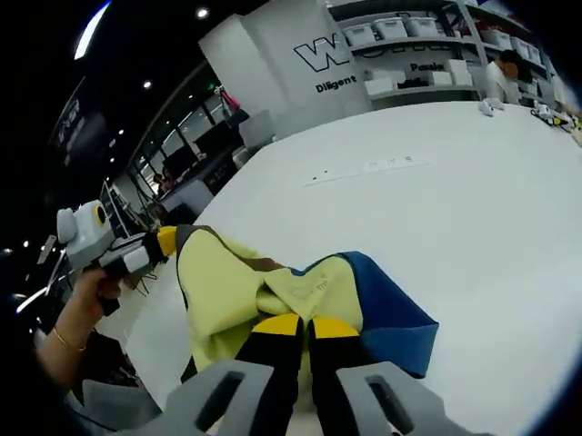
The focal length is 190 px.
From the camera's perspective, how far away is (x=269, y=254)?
0.322 meters

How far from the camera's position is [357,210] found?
30.7 centimetres

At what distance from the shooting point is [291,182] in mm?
501

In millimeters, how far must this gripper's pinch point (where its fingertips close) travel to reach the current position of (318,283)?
16

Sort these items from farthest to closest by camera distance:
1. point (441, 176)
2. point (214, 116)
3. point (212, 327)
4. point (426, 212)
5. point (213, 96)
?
point (214, 116) → point (213, 96) → point (441, 176) → point (426, 212) → point (212, 327)

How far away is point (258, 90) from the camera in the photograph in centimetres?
192.8

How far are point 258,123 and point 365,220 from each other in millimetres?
2210

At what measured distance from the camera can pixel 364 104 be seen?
6.567 ft

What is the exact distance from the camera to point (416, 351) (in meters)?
0.100

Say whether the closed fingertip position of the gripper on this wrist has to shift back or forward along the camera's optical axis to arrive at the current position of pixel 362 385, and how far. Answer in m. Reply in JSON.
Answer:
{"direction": "back", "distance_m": 0.082}

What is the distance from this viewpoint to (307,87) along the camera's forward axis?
201.6 cm

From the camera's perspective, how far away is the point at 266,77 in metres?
1.793

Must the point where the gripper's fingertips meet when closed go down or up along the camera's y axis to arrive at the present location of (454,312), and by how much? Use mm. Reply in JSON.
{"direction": "down", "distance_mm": 30}

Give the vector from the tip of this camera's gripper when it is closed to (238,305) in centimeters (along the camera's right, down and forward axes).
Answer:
(-6.0, 0.5, 0.5)

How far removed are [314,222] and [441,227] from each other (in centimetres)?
20.8

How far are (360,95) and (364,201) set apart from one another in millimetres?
2389

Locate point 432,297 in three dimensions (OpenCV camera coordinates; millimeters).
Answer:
(137, 73, 158)

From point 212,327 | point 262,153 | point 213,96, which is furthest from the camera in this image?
point 213,96

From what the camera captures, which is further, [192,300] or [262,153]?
[262,153]

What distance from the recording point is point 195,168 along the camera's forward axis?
2.364 metres

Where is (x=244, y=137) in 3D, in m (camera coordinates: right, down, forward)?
(-0.730, -1.134, 2.142)

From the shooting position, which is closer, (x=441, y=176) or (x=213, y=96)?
(x=441, y=176)

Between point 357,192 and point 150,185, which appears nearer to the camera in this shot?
point 357,192

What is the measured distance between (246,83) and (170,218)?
2022 millimetres

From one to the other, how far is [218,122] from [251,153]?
1.677 meters

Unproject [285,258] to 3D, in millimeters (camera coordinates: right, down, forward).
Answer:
(-25, 49, 298)

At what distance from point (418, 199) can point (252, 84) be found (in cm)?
253.8
